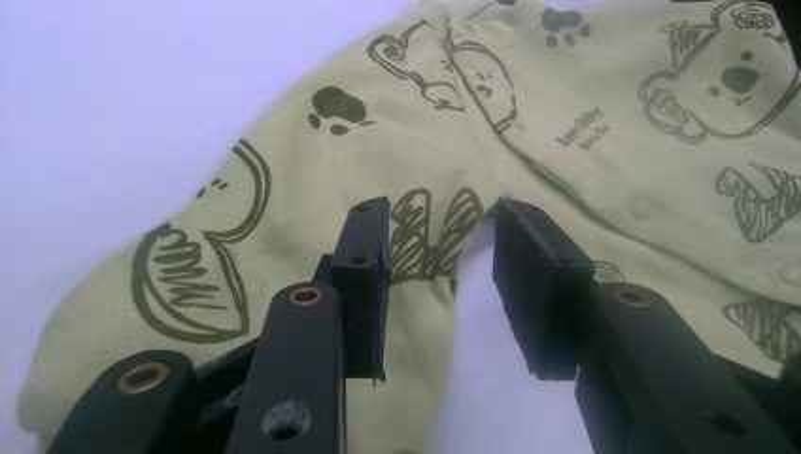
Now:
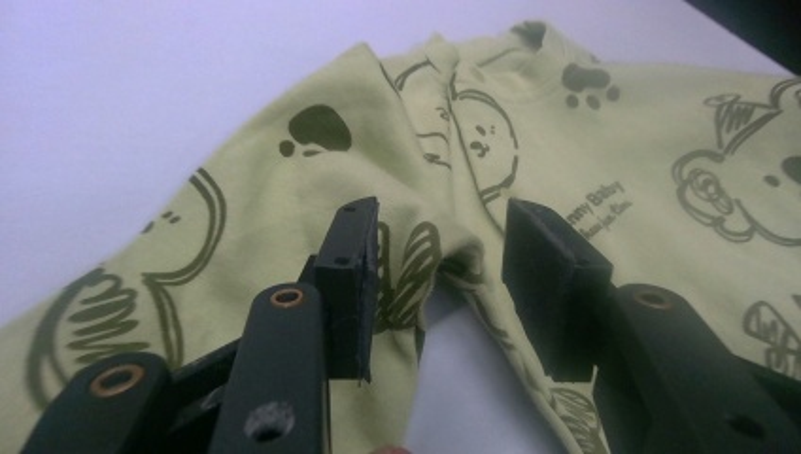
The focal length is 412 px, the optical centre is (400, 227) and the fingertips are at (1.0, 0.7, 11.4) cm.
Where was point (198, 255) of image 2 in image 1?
[248, 217]
